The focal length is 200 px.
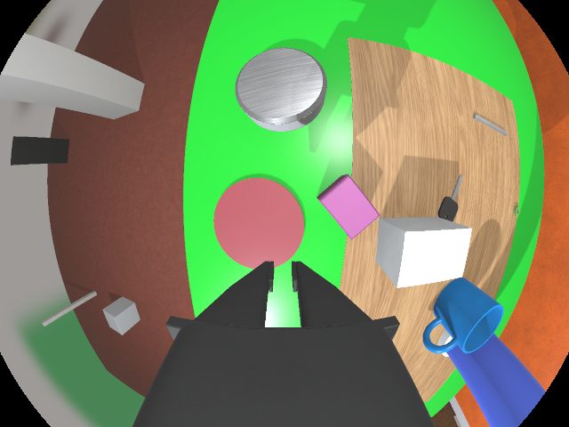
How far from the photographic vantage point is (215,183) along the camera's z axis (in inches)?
8.00

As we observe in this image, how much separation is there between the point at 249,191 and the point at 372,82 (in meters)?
0.180

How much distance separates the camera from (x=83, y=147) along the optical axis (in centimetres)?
132.1

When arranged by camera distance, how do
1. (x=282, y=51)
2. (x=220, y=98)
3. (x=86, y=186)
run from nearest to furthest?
(x=282, y=51)
(x=220, y=98)
(x=86, y=186)

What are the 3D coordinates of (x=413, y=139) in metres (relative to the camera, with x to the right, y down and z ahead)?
(0.139, -0.080, 0.169)

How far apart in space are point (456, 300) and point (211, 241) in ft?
1.006

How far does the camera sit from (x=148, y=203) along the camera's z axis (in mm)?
1273

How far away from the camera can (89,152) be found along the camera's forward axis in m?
1.313

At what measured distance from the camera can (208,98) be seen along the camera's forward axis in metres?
0.189

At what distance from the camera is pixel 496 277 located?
0.173 meters

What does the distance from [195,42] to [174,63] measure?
0.240m

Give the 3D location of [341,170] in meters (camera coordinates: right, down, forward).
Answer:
(0.057, -0.043, 0.186)

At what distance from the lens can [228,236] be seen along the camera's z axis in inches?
8.12

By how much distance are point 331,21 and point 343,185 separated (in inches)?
8.44

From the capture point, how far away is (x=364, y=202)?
15.1cm

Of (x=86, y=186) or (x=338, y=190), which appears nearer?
(x=338, y=190)

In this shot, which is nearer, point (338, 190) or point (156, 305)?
point (338, 190)
